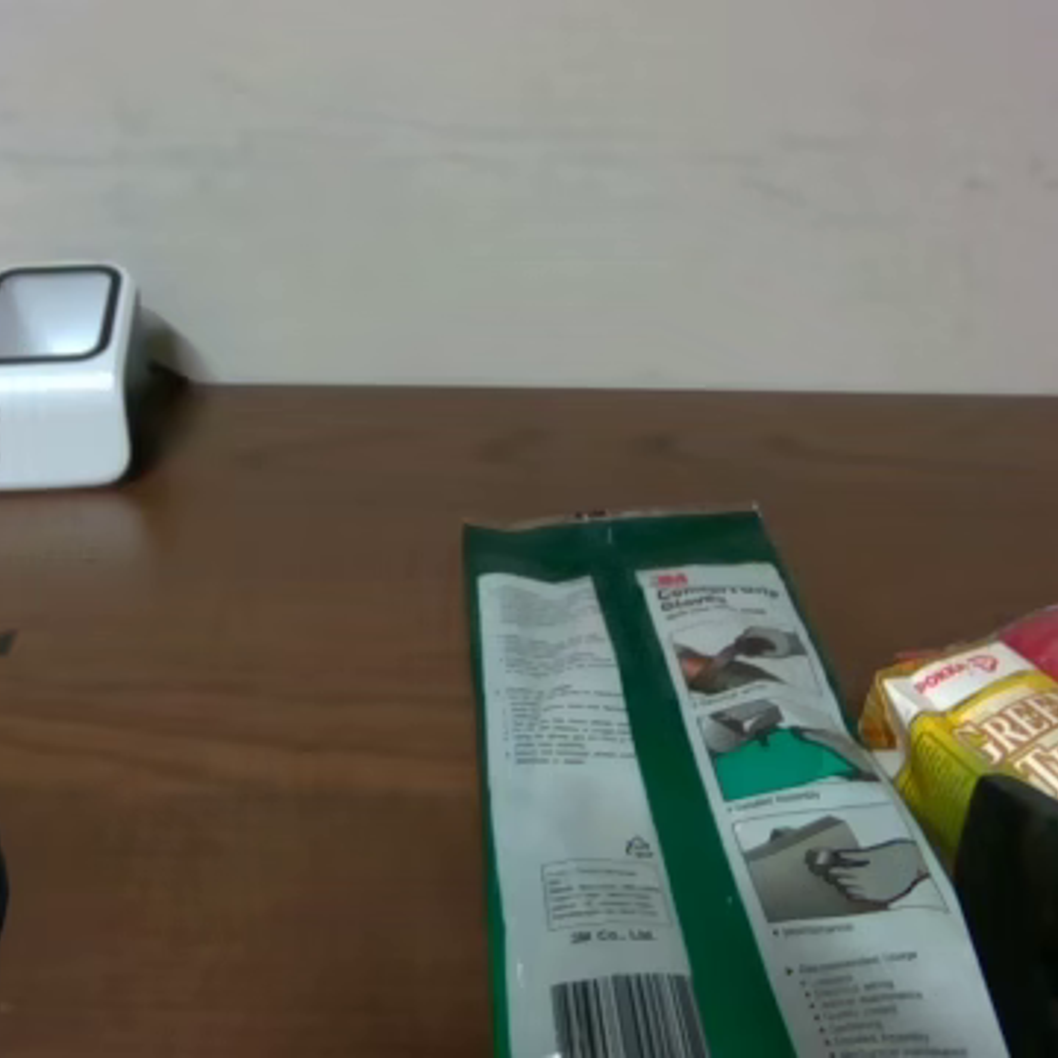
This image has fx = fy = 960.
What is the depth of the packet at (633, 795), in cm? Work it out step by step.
Actual size ~ 12.9 cm
Endpoints: (485, 805), (890, 780)
Size in the image = sqrt((890 - 485)**2 + (805 - 780)**2) = 406 px
Distance = focal length * actual size / size in the image = 960 * 12.9 / 406 = 30.5 cm
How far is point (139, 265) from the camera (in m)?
0.586
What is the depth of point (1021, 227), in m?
0.562
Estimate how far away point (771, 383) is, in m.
0.616
